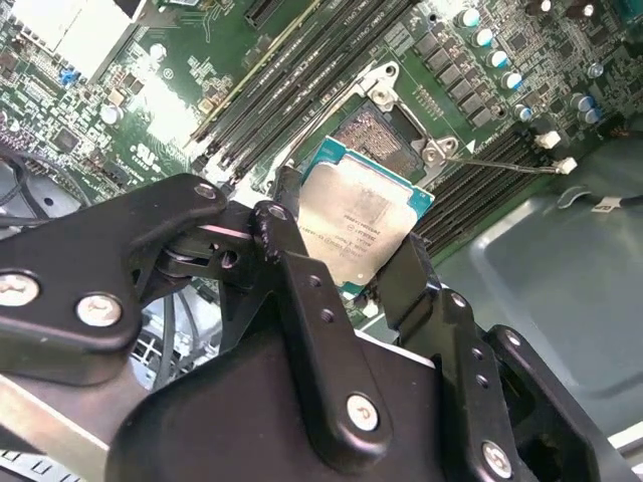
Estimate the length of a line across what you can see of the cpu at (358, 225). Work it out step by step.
Actual span ≈ 4.2 cm
Endpoints: (300, 189), (395, 249)
Apparent span = √((395 − 300)² + (249 − 189)²) = 112 px
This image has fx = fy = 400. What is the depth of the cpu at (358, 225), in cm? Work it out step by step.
Distance = focal length × actual span / apparent span = 400 × 4.2 / 112 = 15.0 cm
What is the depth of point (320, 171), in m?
0.13
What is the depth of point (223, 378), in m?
0.06
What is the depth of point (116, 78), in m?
0.22
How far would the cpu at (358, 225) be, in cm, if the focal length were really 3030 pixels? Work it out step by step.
Distance = focal length × actual span / apparent span = 3030 × 4.2 / 112 = 113.6 cm
